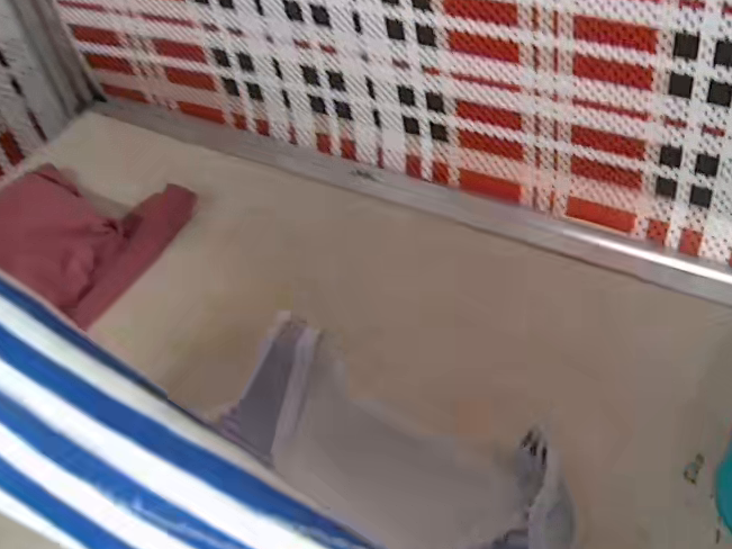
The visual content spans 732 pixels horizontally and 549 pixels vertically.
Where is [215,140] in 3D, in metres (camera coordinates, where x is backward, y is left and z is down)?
(-0.857, 0.158, -0.138)

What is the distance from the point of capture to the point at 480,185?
0.725m

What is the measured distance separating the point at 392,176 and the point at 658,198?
273 mm

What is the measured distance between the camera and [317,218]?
2.469 feet

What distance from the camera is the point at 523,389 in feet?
1.895

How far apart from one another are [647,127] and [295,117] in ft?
1.221

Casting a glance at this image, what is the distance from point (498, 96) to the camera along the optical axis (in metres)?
0.644

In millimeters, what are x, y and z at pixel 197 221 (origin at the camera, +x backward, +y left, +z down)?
(-774, 160, -50)

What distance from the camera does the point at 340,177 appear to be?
0.790 meters

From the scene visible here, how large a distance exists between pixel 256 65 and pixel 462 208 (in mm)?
256

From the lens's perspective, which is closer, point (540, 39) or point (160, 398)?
point (160, 398)

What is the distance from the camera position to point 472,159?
707 millimetres

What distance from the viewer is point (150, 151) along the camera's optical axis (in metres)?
0.868

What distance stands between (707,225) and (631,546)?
10.53 inches

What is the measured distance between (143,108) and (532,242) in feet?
1.653

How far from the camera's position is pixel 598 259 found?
65.8 cm

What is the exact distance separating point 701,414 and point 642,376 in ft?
0.168

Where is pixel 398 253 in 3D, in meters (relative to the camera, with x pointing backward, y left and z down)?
(-0.700, -0.035, -0.018)

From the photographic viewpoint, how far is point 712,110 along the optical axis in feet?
1.782
